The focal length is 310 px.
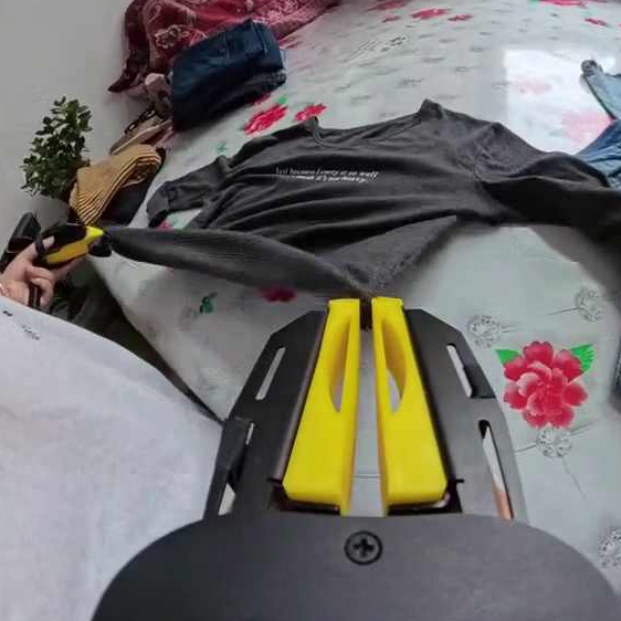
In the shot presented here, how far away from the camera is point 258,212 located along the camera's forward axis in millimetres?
484

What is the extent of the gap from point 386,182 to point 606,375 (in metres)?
0.36

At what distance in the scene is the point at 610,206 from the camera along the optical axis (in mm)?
202

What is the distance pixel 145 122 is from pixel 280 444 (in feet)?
5.46

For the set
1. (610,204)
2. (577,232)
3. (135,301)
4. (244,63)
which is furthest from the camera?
(244,63)

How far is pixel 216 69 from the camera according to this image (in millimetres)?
771

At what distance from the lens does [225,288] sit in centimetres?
45.2

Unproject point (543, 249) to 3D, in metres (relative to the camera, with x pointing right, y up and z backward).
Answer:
(0.248, 0.067, -0.270)

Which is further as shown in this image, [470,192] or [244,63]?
[244,63]

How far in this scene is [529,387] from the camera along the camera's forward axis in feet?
0.74

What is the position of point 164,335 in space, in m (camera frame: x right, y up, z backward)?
(-0.239, -0.039, -0.479)

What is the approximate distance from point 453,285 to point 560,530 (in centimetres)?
25.8

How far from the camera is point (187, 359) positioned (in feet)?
1.40

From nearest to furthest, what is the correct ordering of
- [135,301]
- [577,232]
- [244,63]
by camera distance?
[577,232]
[135,301]
[244,63]

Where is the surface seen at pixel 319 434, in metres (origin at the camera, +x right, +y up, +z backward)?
(0.002, -0.030, -0.071)

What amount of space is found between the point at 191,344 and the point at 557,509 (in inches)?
18.54

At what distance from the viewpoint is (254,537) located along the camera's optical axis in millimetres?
47

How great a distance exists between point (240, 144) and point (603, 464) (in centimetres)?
88.2

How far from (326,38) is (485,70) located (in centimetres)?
84.5

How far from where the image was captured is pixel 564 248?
10.15 inches

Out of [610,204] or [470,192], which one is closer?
[610,204]

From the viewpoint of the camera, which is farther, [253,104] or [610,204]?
[253,104]

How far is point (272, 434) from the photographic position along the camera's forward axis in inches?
2.83
